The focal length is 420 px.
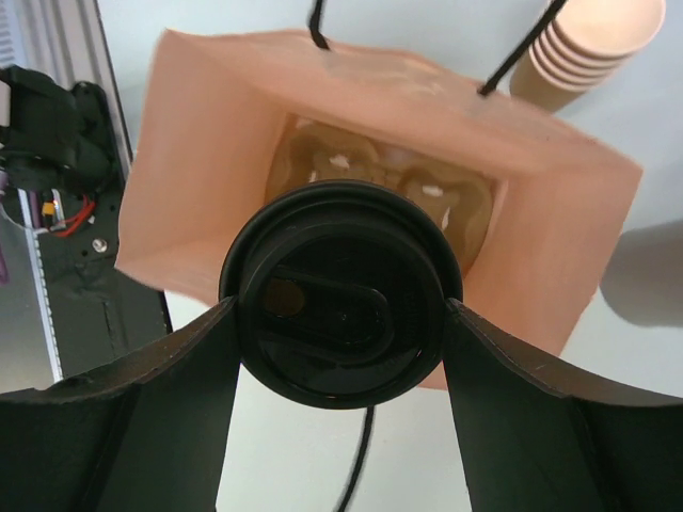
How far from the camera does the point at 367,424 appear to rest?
430 mm

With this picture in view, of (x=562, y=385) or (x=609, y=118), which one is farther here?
(x=609, y=118)

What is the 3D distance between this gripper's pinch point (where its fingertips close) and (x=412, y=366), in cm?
3.5

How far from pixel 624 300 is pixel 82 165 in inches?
22.53

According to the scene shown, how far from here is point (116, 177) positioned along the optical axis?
45.8 centimetres

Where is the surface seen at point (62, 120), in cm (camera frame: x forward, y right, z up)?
(35.6, -24.5, 12.0)

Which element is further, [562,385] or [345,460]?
[345,460]

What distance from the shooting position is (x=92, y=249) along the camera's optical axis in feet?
1.471

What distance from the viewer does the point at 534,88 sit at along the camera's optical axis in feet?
1.345

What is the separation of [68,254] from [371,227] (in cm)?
44.1

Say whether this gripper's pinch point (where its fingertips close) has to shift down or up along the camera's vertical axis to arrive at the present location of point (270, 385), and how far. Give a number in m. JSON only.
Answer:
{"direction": "down", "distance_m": 0.030}

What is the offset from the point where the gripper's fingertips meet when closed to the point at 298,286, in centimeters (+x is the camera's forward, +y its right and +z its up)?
(-0.1, -1.6, 0.7)

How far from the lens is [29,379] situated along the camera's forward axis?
0.440 m

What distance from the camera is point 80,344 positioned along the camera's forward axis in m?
0.441

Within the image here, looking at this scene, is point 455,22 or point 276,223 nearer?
point 276,223

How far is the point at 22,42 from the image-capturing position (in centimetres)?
48.9

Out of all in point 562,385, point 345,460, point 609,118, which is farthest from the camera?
point 609,118

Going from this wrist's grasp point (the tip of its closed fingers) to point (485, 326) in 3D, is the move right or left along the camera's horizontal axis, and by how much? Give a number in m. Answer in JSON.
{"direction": "right", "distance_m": 0.038}

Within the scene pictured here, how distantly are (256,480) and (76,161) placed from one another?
35.6 centimetres

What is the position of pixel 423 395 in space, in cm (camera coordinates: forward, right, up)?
(43.2, 8.0, -14.2)

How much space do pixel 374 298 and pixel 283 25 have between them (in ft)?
1.482

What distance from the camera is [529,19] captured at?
1.576ft

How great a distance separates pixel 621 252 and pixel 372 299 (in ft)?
1.363

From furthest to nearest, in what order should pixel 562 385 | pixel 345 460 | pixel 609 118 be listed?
pixel 609 118 > pixel 345 460 > pixel 562 385

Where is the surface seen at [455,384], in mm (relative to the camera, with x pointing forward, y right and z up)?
(128, 33, -39)

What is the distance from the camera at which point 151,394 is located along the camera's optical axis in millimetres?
76

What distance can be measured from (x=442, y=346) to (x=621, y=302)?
388 mm
